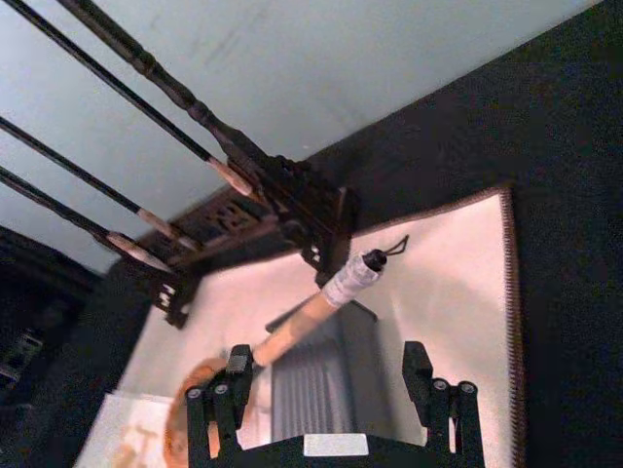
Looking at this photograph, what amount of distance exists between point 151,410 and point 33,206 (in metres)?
0.62

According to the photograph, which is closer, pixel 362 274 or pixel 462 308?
pixel 362 274

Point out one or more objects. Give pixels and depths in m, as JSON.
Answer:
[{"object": "brush", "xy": [336, 291], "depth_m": 0.184}]

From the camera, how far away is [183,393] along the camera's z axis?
354mm

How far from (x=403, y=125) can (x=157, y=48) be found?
27.2 centimetres

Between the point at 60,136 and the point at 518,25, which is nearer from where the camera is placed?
the point at 518,25

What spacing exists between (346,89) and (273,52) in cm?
8.2

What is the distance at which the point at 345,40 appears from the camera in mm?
354

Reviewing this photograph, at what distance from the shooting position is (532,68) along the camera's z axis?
11.39 inches

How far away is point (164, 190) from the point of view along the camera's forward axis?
63.4cm

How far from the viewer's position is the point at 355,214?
1.136 feet

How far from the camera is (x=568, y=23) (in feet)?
0.95

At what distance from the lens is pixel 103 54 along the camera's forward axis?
42.7cm

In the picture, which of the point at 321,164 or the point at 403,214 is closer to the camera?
the point at 403,214

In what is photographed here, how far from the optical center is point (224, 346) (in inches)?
15.13

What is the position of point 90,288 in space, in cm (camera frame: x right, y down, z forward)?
(-58.7, 14.4, 101.9)

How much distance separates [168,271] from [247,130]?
19.6 cm

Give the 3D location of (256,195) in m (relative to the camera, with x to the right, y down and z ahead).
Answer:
(-0.039, -0.029, 0.287)
